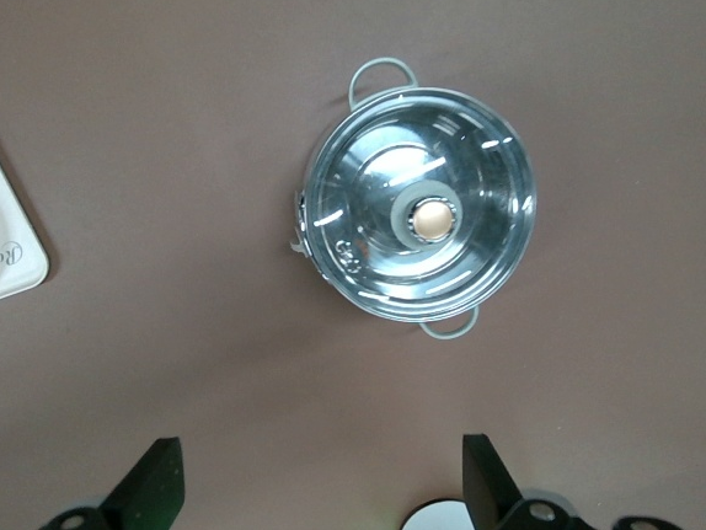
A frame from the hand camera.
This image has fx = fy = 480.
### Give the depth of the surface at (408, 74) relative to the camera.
565 millimeters

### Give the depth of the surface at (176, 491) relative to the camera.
144 millimeters

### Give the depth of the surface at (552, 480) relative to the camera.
714 millimeters

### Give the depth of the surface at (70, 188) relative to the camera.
584 millimeters

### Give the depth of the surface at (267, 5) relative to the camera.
547 millimeters

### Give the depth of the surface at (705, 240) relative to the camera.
637 millimeters

